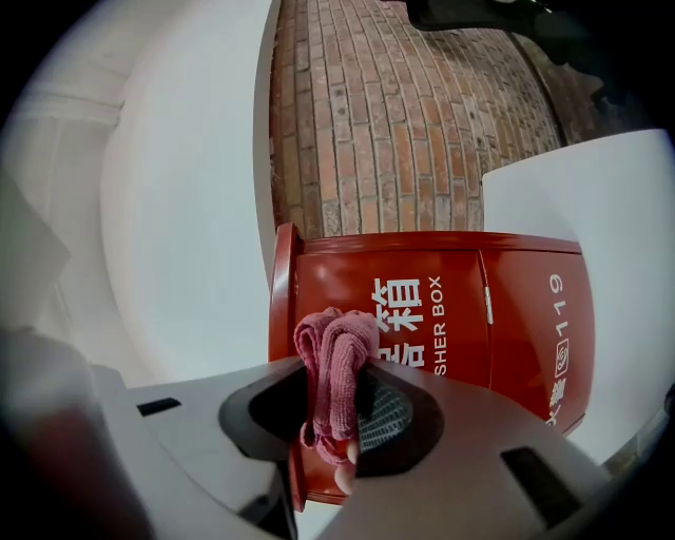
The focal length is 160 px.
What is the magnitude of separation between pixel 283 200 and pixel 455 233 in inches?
19.37

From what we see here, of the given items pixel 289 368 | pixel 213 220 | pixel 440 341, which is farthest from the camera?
pixel 213 220

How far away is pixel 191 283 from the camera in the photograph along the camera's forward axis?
17.61 inches

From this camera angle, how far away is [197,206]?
37.1cm

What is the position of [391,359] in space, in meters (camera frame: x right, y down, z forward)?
(0.050, 0.070, 0.123)

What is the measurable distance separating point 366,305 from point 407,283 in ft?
0.141

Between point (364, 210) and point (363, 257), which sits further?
point (364, 210)

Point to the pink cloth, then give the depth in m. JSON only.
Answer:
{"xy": [331, 369], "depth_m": 0.080}

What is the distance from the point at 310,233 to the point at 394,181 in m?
0.308

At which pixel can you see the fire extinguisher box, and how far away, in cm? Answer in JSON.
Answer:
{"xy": [444, 315], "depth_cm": 12.5}

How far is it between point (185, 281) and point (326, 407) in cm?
65.2

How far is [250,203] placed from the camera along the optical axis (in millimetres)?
356

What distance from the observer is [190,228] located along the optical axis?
0.393 meters

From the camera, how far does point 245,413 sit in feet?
0.133

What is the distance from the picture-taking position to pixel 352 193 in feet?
1.477

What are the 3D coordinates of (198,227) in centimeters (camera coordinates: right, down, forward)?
(-41.1, -15.2, 38.9)

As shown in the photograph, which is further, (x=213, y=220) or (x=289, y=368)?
(x=213, y=220)

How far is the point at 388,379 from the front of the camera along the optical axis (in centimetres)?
6.5

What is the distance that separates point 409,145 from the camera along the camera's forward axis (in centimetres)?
38.1
